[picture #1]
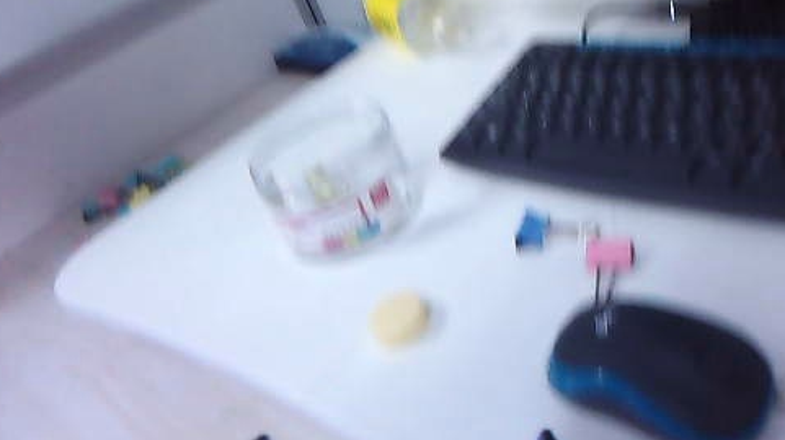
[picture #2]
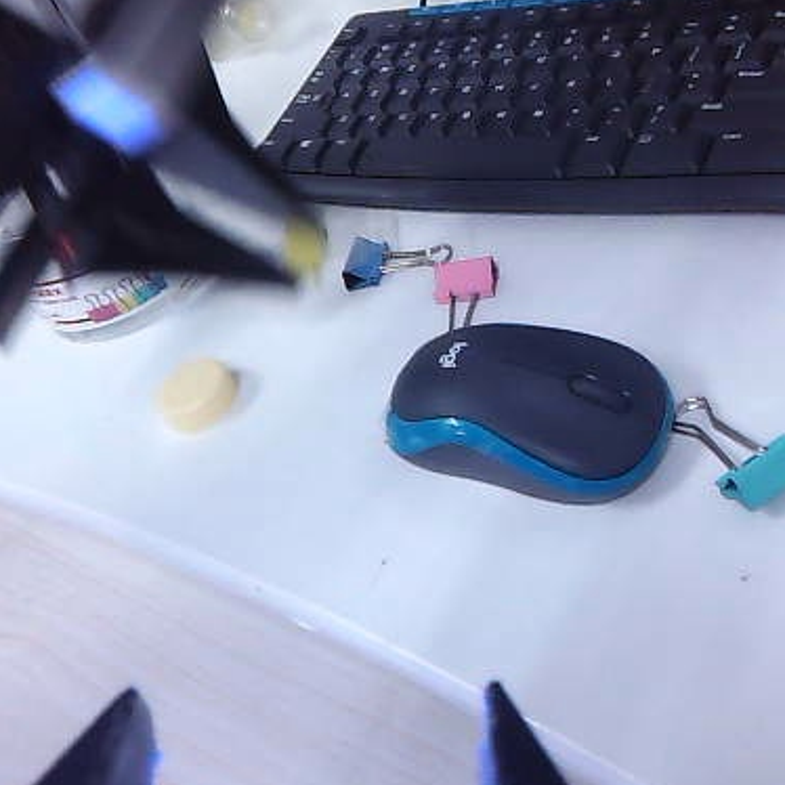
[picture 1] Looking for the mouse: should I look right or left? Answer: right
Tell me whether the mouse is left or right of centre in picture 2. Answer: right
